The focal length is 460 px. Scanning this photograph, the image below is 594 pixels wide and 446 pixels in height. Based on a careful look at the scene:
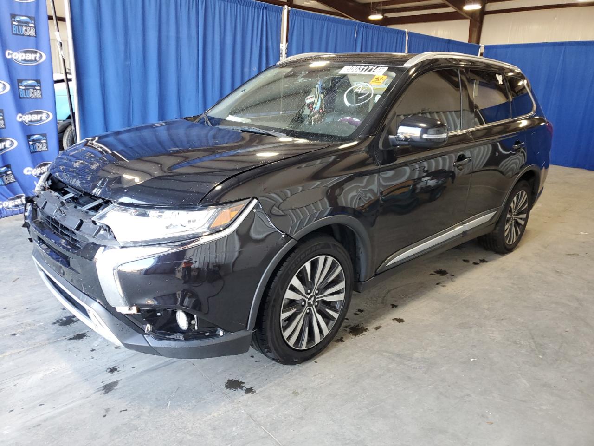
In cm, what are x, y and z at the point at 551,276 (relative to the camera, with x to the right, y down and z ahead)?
(215, 45, 386)

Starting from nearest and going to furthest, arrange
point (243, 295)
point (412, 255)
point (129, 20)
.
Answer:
point (243, 295), point (412, 255), point (129, 20)

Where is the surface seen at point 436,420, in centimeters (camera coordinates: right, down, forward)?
(65, 92, 213)

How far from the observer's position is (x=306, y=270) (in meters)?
2.27

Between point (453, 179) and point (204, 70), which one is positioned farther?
point (204, 70)

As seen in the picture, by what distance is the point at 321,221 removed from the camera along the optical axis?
2203mm

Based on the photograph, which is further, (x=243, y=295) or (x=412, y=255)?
(x=412, y=255)

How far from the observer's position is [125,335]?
1938mm

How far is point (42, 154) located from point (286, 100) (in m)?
3.15

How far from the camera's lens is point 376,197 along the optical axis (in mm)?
2488

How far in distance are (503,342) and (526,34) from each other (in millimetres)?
13618

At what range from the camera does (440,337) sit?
2826 mm

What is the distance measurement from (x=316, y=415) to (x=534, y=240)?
3.58m

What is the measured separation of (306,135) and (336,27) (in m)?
5.76

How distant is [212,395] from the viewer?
2213 mm

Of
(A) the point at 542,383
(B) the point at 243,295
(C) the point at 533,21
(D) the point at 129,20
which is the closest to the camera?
(B) the point at 243,295

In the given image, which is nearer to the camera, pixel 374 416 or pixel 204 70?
pixel 374 416

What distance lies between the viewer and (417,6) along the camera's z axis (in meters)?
16.2

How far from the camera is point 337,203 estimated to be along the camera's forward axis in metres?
2.27

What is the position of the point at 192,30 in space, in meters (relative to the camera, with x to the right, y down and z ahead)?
(-1.29, -2.38, 5.68)

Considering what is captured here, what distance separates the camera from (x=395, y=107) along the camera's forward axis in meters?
2.61

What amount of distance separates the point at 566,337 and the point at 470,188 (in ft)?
3.72

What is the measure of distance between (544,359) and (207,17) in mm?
5276
